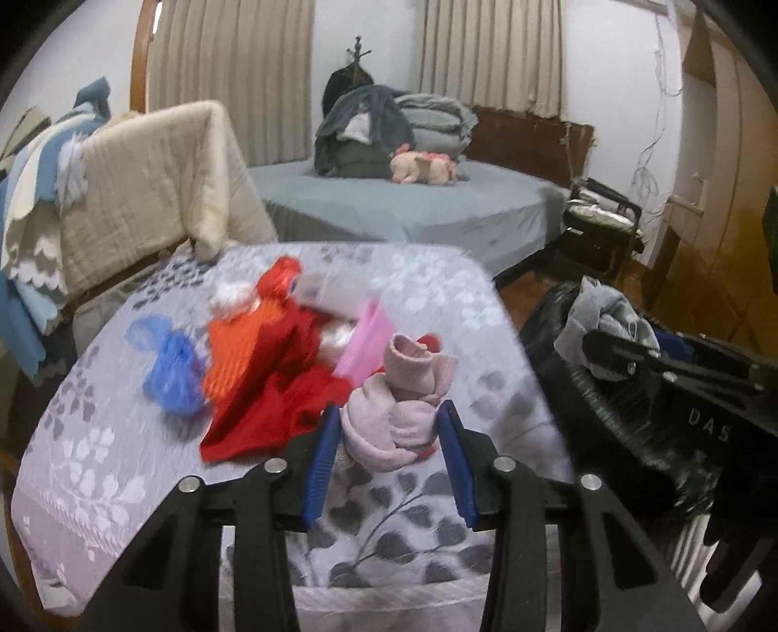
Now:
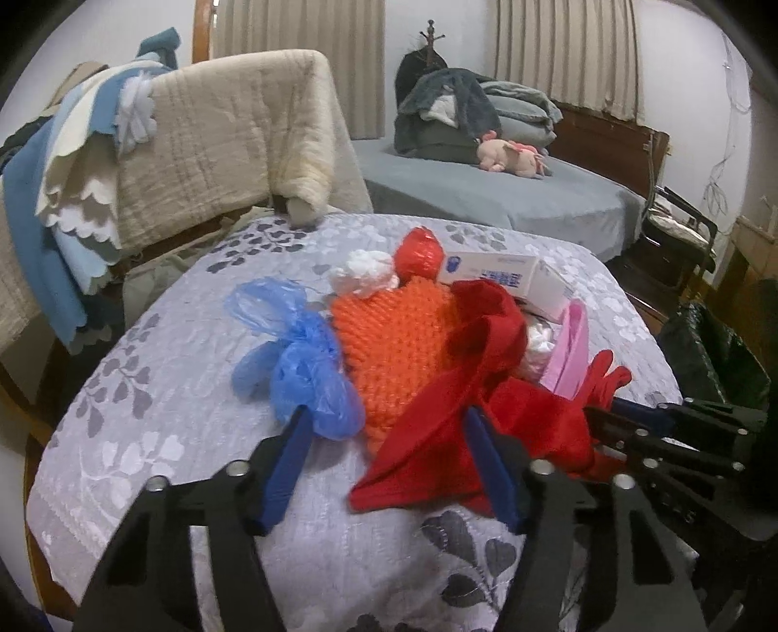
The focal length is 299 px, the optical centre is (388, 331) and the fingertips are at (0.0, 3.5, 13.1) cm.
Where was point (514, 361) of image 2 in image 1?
[298, 357]
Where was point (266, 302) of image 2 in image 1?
[148, 331]
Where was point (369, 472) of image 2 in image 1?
[206, 436]
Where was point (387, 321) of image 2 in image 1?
[240, 336]
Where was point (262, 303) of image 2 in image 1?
[146, 331]
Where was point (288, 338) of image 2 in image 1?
[158, 353]
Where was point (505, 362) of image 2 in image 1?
[288, 356]
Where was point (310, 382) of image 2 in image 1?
[168, 376]
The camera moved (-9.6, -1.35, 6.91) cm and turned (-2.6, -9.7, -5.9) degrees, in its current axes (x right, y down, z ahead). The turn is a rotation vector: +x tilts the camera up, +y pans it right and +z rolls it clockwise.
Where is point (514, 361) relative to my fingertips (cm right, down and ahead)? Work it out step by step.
Match in image 1: (298, 357)
Lens distortion: too large to triangulate
Depth by eye ≈ 15.0 cm
Right of the camera ≈ 6.7 cm
Down from the camera ≈ 1.6 cm
From the fingertips = (right, down, depth) - fingertips = (6.7, 1.6, 15.0) - (0.0, 3.5, 13.1) = (6.7, -1.9, 1.9) cm
Between the fingers? no
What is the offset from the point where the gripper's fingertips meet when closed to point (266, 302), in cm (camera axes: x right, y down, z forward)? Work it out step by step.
Match in image 1: (148, 331)
Lens distortion: too large to triangulate
Depth by eye ≈ 14.2 cm
Right of the camera ≈ -6.2 cm
Down from the camera ≈ -1.5 cm
From the fingertips = (right, down, depth) - fingertips = (-6.2, -1.5, 14.2) - (0.0, 3.5, 13.1) = (-6.2, -5.0, 1.1) cm
Between the fingers? no
